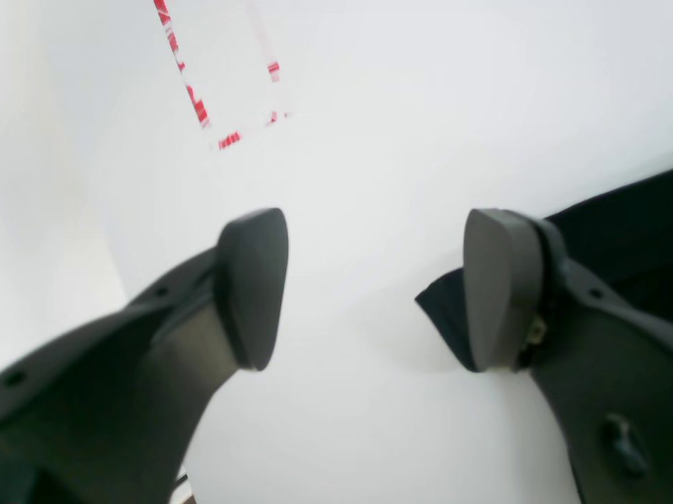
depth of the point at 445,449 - 265 mm
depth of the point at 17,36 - 467 mm
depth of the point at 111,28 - 392 mm
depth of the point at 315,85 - 299 mm
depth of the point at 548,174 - 229 mm
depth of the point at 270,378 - 330 mm
